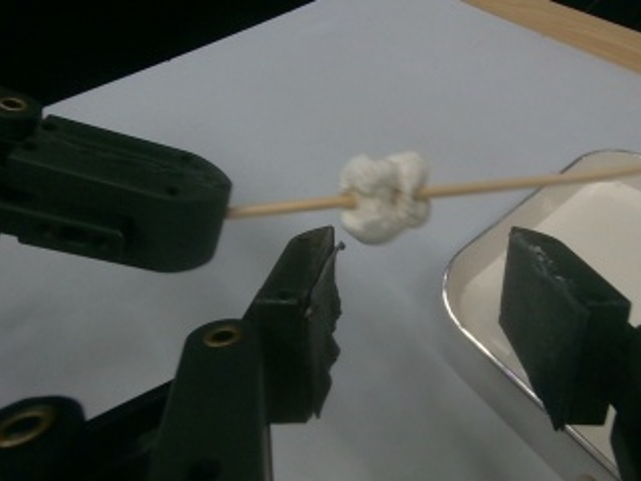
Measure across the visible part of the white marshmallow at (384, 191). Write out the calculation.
Real size ≈ 1.9 cm
Edges: (382, 158), (387, 240)
Apparent size = sqrt((387 - 382)^2 + (240 - 158)^2) = 82 px
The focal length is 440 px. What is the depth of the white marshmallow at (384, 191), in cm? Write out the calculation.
Depth = focal length * real size / apparent size = 440 * 1.9 / 82 = 10.2 cm
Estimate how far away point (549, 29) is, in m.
0.407
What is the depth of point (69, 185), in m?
0.083
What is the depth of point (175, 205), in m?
0.088
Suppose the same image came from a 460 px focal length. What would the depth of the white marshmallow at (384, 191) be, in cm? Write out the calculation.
Depth = focal length * real size / apparent size = 460 * 1.9 / 82 = 10.7 cm
